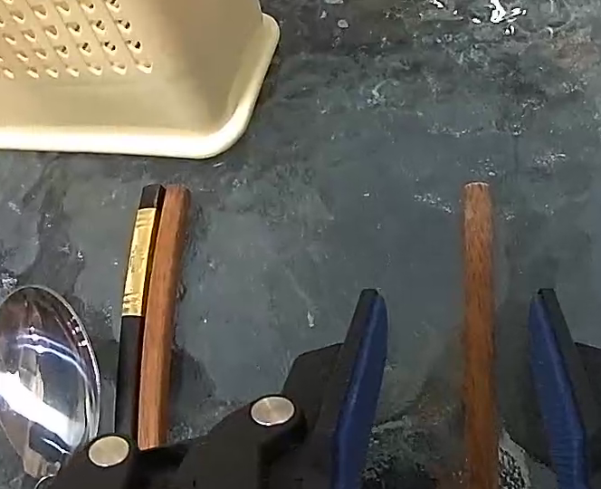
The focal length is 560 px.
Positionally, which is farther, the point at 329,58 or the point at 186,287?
the point at 329,58

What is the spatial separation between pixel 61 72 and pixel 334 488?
13.9 cm

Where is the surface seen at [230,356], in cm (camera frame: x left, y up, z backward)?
(1.9, -2.9, -14.2)

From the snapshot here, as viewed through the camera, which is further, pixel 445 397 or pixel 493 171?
pixel 493 171

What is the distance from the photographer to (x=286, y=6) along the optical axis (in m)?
0.202

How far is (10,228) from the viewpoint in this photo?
0.596 feet

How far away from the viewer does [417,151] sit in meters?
0.157

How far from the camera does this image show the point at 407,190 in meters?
0.152

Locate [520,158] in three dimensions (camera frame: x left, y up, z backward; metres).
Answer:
(-0.062, 0.024, -0.147)

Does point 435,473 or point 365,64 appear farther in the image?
point 365,64

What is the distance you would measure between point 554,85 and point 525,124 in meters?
0.020

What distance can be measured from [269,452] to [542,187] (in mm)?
107

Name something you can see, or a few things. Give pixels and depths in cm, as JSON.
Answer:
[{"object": "single brown chopstick", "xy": [479, 349], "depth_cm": 12.5}]

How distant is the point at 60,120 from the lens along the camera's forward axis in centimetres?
17.9

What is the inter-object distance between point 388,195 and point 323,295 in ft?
0.111

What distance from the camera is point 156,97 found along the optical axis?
15.5 centimetres

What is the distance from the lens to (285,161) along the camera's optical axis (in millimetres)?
166

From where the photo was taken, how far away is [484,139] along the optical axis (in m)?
0.153
